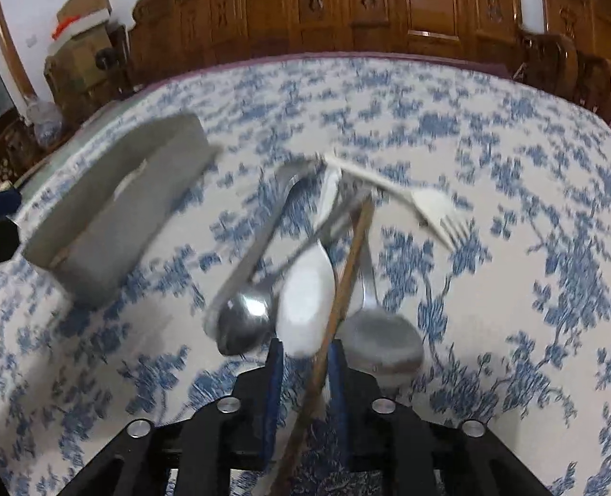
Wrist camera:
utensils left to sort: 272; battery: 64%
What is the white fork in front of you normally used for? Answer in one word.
Eating
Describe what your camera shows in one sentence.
My black gripper is over a brown stick amid a pile of metal and white utensils on a table with a blue and white floral cloth.
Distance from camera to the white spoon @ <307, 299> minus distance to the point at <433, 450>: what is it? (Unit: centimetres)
9.3
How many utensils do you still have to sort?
272 utensils
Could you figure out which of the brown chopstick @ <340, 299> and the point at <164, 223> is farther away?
point at <164, 223>
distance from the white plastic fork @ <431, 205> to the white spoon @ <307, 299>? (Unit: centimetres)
9.7
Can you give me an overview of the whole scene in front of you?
A table is covered with a white cloth with a blue floral pattern, and a pile of spoons, a white fork and a long brown stick lie on it. A grey open container sits to the left of the utensils. Carved wooden furniture stands behind the table, and my black gripper fingers are at the bottom of the view.
